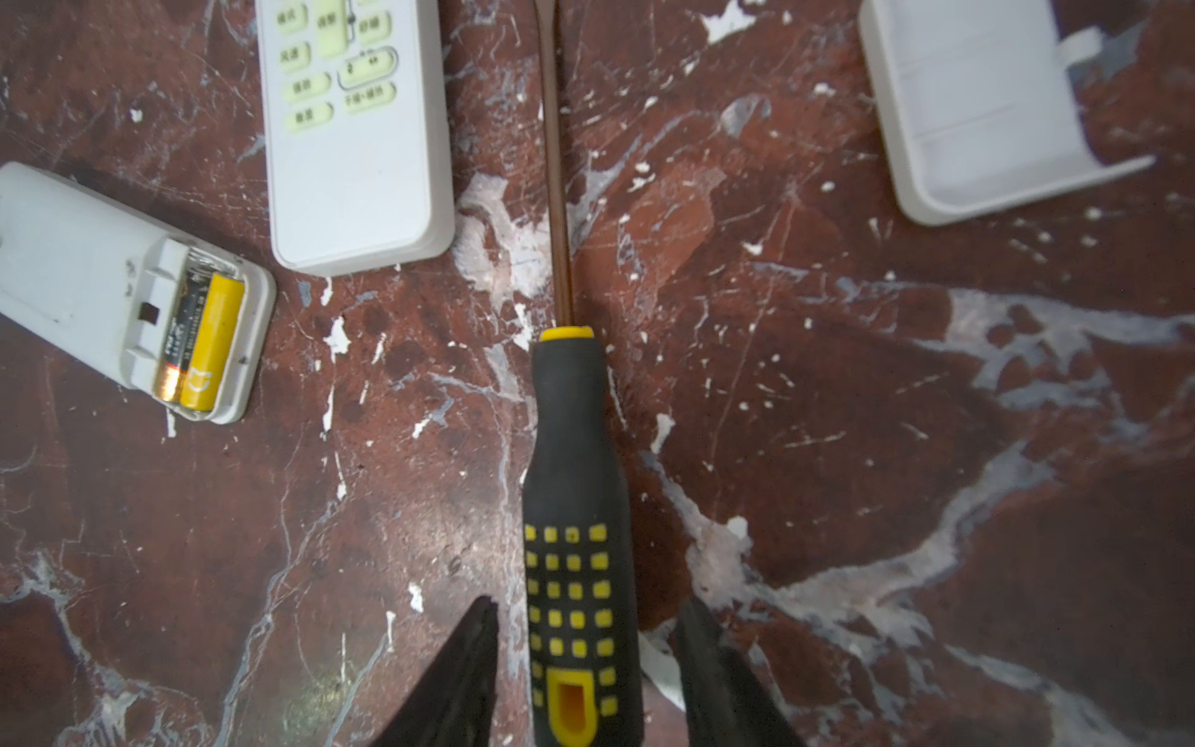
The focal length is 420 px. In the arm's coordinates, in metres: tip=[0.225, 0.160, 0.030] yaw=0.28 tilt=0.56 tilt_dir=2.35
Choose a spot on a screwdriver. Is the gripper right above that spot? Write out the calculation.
Screwdriver: at (576, 517)
Where the gripper would land: (577, 617)
Gap right in the image ≈ 0.000 m
Gap up in the image ≈ 0.022 m
Image right, in the arm's axes = (cos(yaw), sin(yaw)) = (cos(0.28), sin(0.28)) = (0.961, 0.276)
Image up, in the arm's axes = (-sin(yaw), cos(yaw)) = (-0.276, 0.961)
Move = gap right × image right + gap up × image up = 0.000 × (0.961, 0.276) + 0.022 × (-0.276, 0.961) = (-0.006, 0.021) m
Goal = tip + move = (0.225, 0.160) + (-0.006, 0.021) = (0.219, 0.181) m
Distance to move = √((-0.006)² + 0.021²) = 0.022 m
Lined up (within 0.02 m)? 0.022 ≥ 0.02, so no
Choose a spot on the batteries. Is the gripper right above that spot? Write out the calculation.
Batteries: at (207, 343)
Where the gripper would land: (577, 617)
Gap right in the image ≈ -0.129 m
Gap up in the image ≈ 0.062 m
Image right, in the arm's axes = (cos(yaw), sin(yaw)) = (cos(0.28), sin(0.28)) = (0.961, 0.276)
Image up, in the arm's axes = (-sin(yaw), cos(yaw)) = (-0.276, 0.961)
Move = gap right × image right + gap up × image up = -0.129 × (0.961, 0.276) + 0.062 × (-0.276, 0.961) = (-0.141, 0.024) m
Goal = tip + move = (0.225, 0.160) + (-0.141, 0.024) = (0.084, 0.184) m
Distance to move = √((-0.141)² + 0.024²) = 0.143 m
Lined up (within 0.02 m)? 0.143 ≥ 0.02, so no
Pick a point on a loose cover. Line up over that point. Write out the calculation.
Loose cover: at (982, 109)
Where the gripper would land: (577, 617)
Gap right in the image ≈ 0.084 m
Gap up in the image ≈ 0.103 m
Image right, in the arm's axes = (cos(yaw), sin(yaw)) = (cos(0.28), sin(0.28)) = (0.961, 0.276)
Image up, in the arm's axes = (-sin(yaw), cos(yaw)) = (-0.276, 0.961)
Move = gap right × image right + gap up × image up = 0.084 × (0.961, 0.276) + 0.103 × (-0.276, 0.961) = (0.052, 0.122) m
Goal = tip + move = (0.225, 0.160) + (0.052, 0.122) = (0.277, 0.282) m
Distance to move = √(0.052² + 0.122²) = 0.133 m
Lined up before the move (within 0.02 m)? 0.133 ≥ 0.02, so no
